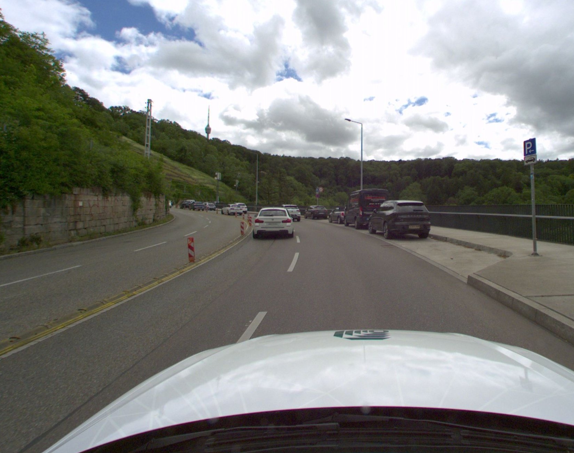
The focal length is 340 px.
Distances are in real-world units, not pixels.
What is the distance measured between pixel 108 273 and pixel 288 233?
7.27m

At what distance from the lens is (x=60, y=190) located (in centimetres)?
1518

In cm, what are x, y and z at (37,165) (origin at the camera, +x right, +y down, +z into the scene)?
(-853, -220, 1392)

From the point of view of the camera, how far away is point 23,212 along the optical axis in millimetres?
13800

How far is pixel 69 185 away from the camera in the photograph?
1600 centimetres

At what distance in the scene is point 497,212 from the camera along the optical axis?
13.4 metres

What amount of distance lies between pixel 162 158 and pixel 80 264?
28578mm

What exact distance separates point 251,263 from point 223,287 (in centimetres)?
262

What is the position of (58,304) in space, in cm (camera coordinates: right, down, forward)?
(-360, 123, 655)

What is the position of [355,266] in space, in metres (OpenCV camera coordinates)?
(1.77, 0.99, 8.24)

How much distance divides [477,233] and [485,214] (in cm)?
126

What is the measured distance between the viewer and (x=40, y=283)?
8501mm

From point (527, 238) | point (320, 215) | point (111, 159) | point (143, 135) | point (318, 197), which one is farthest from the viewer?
point (318, 197)

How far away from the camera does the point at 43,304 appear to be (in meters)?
6.62

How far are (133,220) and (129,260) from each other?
12.4m

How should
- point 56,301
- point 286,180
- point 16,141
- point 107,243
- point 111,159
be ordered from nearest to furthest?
point 56,301
point 16,141
point 107,243
point 111,159
point 286,180

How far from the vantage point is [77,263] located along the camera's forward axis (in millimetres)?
11222

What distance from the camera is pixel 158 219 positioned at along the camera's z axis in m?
27.9

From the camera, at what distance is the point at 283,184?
2644 inches

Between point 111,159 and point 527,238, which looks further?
point 111,159

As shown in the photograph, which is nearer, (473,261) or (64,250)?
(473,261)

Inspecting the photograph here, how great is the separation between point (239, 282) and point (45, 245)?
34.1 ft

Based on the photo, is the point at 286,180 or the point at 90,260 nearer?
the point at 90,260
